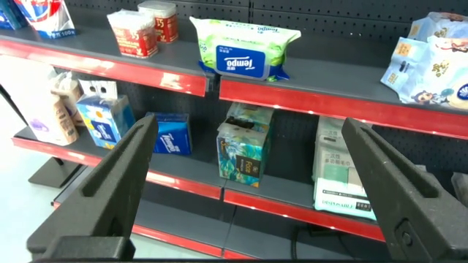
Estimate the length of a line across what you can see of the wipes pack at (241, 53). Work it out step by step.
True size ~ 9.6 cm
Edges: (239, 76), (245, 23)
Apparent size = sqrt((245 - 239)**2 + (76 - 23)**2) = 53 px
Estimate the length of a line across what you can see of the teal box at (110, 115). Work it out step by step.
True size ~ 16.2 cm
Edges: (87, 127), (129, 106)
Apparent size = sqrt((129 - 87)**2 + (127 - 106)**2) = 47 px
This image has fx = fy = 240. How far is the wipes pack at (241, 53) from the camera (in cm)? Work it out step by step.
Distance = focal length * true size / apparent size = 240 * 9.6 / 53 = 43.5 cm
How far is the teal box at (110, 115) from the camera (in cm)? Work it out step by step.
Distance = focal length * true size / apparent size = 240 * 16.2 / 47 = 82.7 cm
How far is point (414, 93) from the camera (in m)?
0.419
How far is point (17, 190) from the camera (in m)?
1.373
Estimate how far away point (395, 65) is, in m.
0.444
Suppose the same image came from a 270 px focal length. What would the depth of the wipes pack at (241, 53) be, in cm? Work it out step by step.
Distance = focal length * true size / apparent size = 270 * 9.6 / 53 = 48.9 cm
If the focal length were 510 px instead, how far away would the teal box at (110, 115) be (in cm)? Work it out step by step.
Distance = focal length * true size / apparent size = 510 * 16.2 / 47 = 175.8 cm
